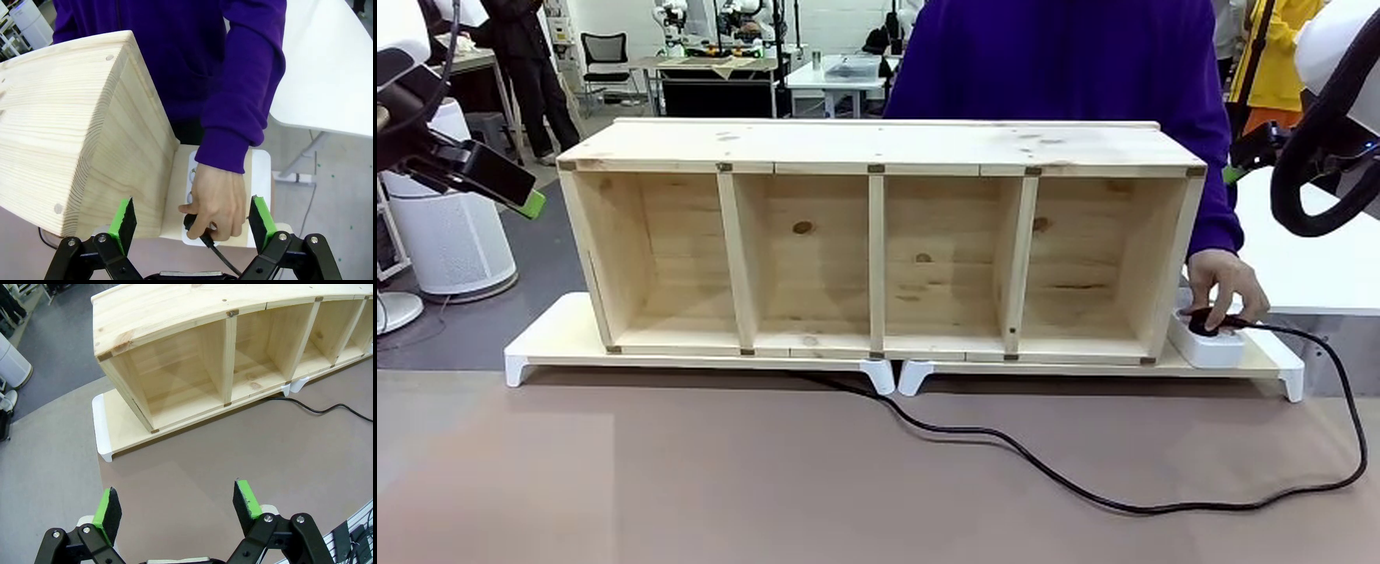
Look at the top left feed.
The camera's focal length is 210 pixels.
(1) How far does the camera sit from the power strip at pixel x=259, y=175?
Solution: 40.7 centimeters from the camera.
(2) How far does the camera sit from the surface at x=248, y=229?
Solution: 36.8 centimeters from the camera.
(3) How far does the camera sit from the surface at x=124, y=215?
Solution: 12.0 centimeters from the camera.
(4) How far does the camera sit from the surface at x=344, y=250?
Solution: 101.9 centimeters from the camera.
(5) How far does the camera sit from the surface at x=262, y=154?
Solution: 42.3 centimeters from the camera.
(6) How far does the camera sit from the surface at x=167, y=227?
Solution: 38.8 centimeters from the camera.
